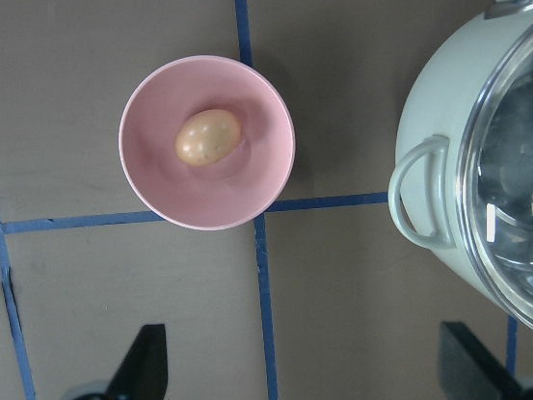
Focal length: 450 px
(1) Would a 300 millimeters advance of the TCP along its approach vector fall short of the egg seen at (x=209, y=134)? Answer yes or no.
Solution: no
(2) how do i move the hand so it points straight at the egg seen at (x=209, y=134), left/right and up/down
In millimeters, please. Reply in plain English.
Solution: 57 millimeters to the left and 68 millimeters up should do it.
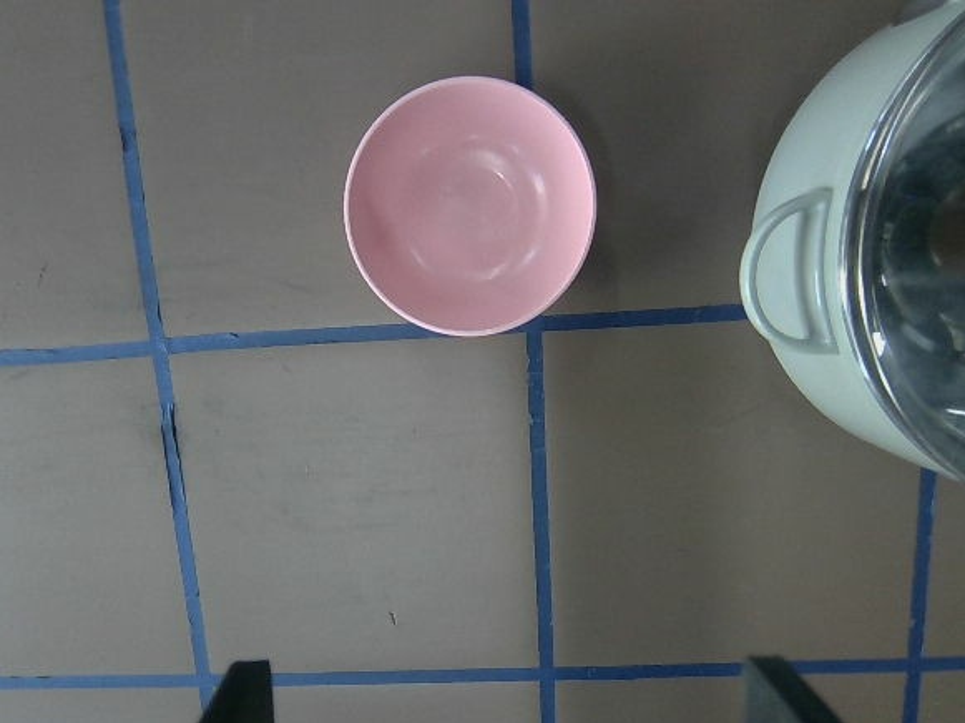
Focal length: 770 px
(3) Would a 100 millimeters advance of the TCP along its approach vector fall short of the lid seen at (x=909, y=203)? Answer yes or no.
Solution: yes
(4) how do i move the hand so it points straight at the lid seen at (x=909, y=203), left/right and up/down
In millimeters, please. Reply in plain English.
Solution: 231 millimeters to the right and 135 millimeters up should do it.
